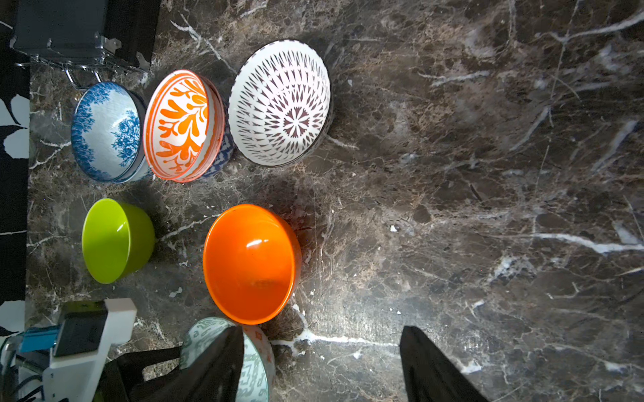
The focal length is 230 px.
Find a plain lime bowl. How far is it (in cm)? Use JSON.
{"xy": [117, 226], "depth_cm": 36.3}
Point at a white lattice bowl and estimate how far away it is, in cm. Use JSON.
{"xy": [280, 111], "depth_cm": 26.5}
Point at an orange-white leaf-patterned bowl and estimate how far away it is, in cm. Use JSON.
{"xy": [179, 136], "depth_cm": 29.6}
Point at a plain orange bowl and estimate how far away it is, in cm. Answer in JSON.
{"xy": [251, 249], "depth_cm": 27.1}
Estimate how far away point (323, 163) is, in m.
0.262
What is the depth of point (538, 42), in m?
0.196
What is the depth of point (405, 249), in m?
0.229
